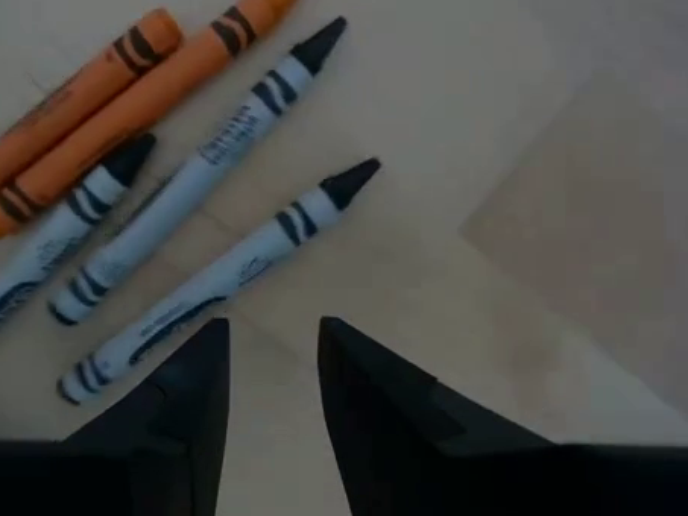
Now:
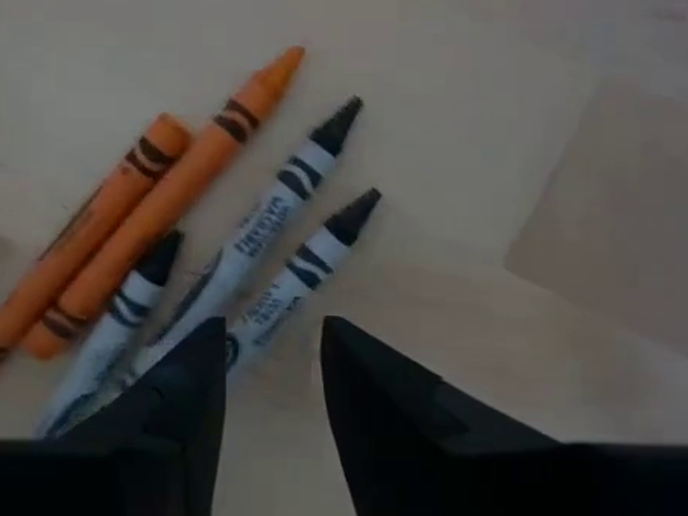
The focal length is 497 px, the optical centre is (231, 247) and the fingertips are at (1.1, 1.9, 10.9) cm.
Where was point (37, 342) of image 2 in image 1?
out of view
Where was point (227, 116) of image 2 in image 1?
[225, 23]
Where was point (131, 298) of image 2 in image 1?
[93, 193]
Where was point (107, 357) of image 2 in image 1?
[59, 248]
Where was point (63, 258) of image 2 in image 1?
[29, 138]
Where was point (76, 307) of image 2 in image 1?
[35, 191]
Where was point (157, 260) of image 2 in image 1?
[126, 159]
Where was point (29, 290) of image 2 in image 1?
out of view
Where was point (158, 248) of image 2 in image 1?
[129, 147]
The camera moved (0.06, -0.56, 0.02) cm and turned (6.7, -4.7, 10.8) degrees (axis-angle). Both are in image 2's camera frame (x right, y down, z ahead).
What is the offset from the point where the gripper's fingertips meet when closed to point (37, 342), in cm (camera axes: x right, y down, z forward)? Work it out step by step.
In image 1: out of view, so can't triangulate
Estimated depth: about 11.4 cm
Right of the camera = (x - centre x) * depth / focal length = (37 - 231) * 11.4 / 497 = -4.4 cm
Down from the camera = (y - centre y) * depth / focal length = (342 - 247) * 11.4 / 497 = 2.2 cm
Offset = (right, down, depth) - fingertips = (-4.4, 2.2, 11.4) - (1.1, 1.9, 10.9) = (-5.5, 0.3, 0.5) cm
Is that point where the fingertips would close? no
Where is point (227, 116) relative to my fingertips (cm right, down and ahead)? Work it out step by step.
In image 1: (225, 23)
Lens distortion: small
Without the rotation = (225, 23) rotated by (-6.7, 4.7, -10.8) degrees = (230, 91)
Shift in y = 91 - 116 = -25 px
Pixels from centre = 91 - 247 = -156 px
Depth = (focal length * move down - pixels from centre * move ahead) / shift = (497 * (-0.56) - (-156) * 0.02) / (-25) = (-278.32 - (-3.12)) / (-25) = -275.2 / (-25) = 11.0 cm
Right of the camera = (x - centre x) * depth / focal length = (227 - 231) * 11.0 / 497 = -0.1 cm
Down from the camera = (y - centre y) * depth / focal length = (116 - 247) * 11.0 / 497 = -2.9 cm
Offset = (right, down, depth) - fingertips = (-0.1, -2.9, 11.0) - (1.1, 1.9, 10.9) = (-1.2, -4.8, 0.1) cm
Is that point where the fingertips would close? no
